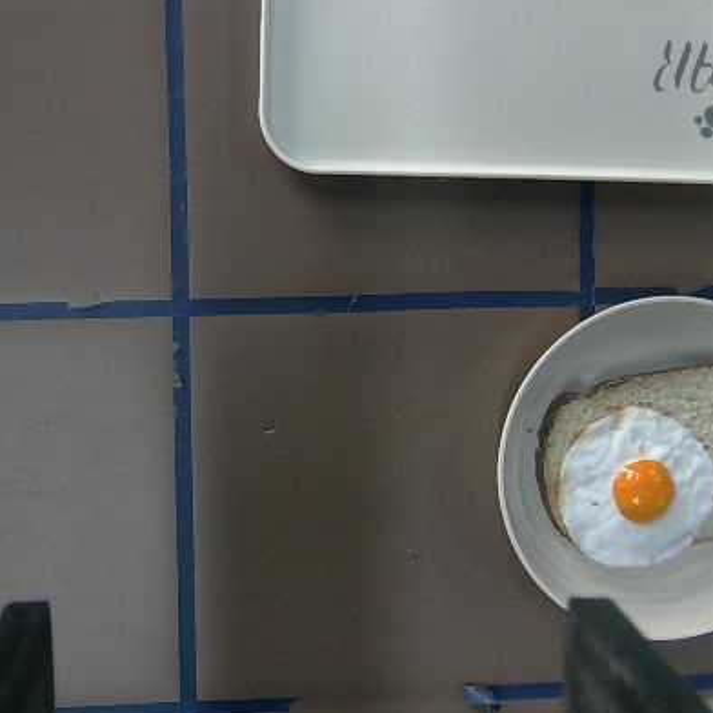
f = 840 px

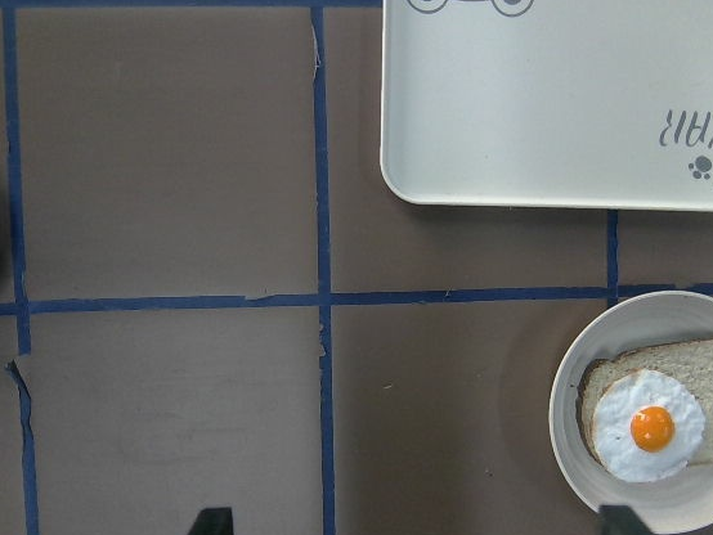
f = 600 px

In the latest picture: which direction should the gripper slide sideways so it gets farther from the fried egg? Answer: left
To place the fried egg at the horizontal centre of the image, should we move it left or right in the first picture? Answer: left
